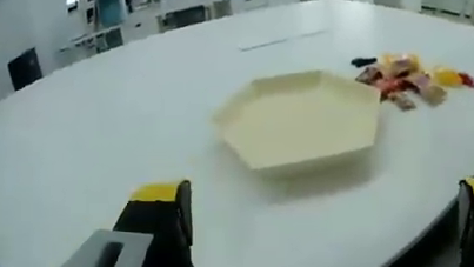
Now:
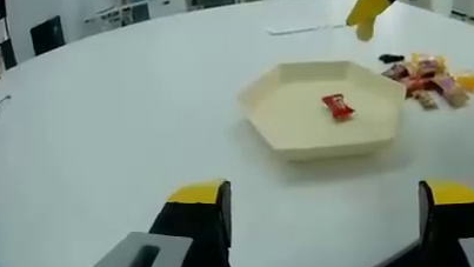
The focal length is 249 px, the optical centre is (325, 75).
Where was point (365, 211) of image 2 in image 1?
[351, 221]
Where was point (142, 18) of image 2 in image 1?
[116, 43]
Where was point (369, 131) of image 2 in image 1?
[347, 139]
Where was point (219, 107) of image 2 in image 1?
[195, 130]
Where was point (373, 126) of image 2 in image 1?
[350, 134]
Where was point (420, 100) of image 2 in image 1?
[396, 101]
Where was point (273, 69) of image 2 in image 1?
[246, 86]
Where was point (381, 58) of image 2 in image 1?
[353, 62]
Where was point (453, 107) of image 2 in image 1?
[431, 104]
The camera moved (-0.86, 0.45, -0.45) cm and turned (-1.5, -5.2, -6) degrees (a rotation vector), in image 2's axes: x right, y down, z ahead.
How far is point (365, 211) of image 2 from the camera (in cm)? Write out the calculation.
In image 1: (351, 221)
Lens distortion: too large to triangulate
Depth ≈ 19.2 cm
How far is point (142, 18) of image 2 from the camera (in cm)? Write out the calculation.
In image 1: (116, 43)
Lens distortion: too large to triangulate
Depth ≈ 200.8 cm
